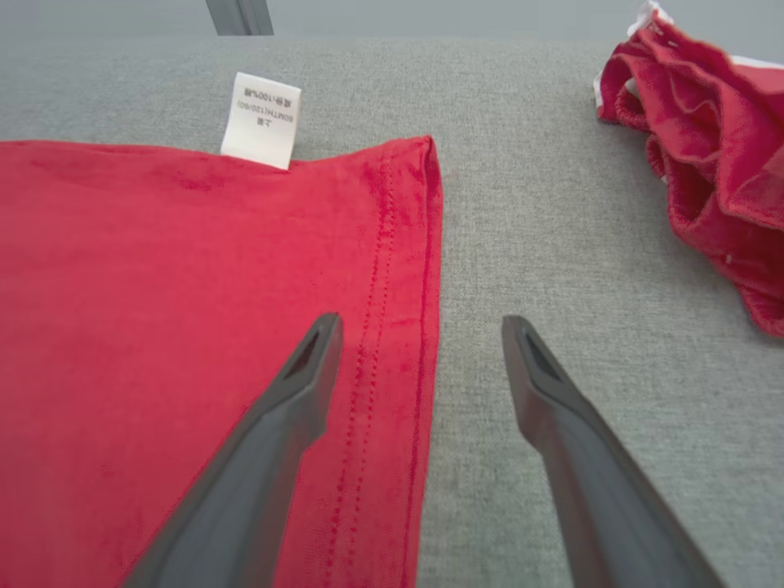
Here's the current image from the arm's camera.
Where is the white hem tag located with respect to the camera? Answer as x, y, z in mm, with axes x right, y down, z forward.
(-54, -71, 154)

